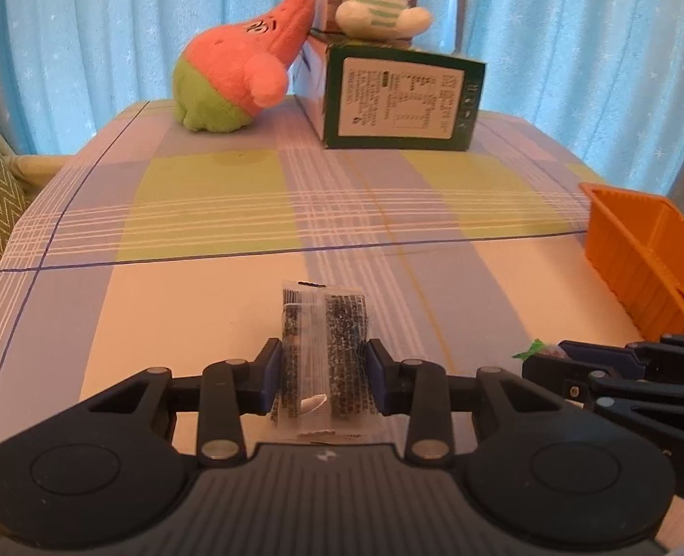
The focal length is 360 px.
- Estimate depth: the checked tablecloth @ (220,206). Use cm.
= 29.7
- How far is the point at (397,369) from where the picture was taken in cm?
= 10.9
- I'm wondering how far the point at (55,250) is from the checked tablecloth @ (220,206). Use cm.
= 15.6
- From the camera, how far is the point at (55,250) in cm?
= 23.3
- Report the depth value at the point at (537,67). Use cm.
= 60.1
- how far away is the point at (591,338) from the camera in this shot
Use cm.
= 23.2
- How far from the camera would you say the point at (147,25) is in cm?
= 55.8
- Tell me the distance from the viewpoint to the point at (157,251). Use cm.
= 24.9
